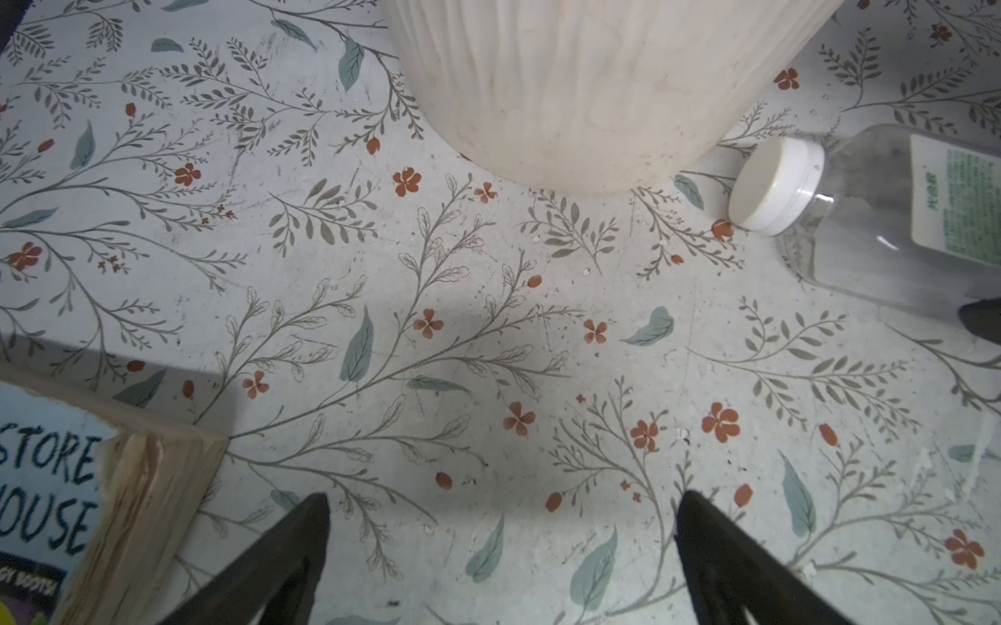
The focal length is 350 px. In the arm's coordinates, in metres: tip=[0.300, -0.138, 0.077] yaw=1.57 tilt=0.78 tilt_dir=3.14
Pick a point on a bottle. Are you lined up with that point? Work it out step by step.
Bottle: pixel (893, 216)
Where the gripper would land if lowered straight down: (500, 479)
Gap right in the picture ≈ 0.159 m
Gap up in the picture ≈ 0.096 m
Picture right, in the arm's axes = (cos(yaw), sin(yaw)) = (cos(1.57), sin(1.57)) = (0.001, 1.000)
Picture up, in the arm's axes = (-sin(yaw), cos(yaw)) = (-1.000, 0.001)
Move = gap right × picture right + gap up × picture up = 0.159 × (0.001, 1.000) + 0.096 × (-1.000, 0.001) = (-0.096, 0.159) m
New position = tip + move = (0.300, -0.138) + (-0.096, 0.159) = (0.204, 0.021) m
Distance to move = √((-0.096)² + 0.159²) = 0.186 m
Lined up (within 0.02 m)? 0.186 ≥ 0.02, so no
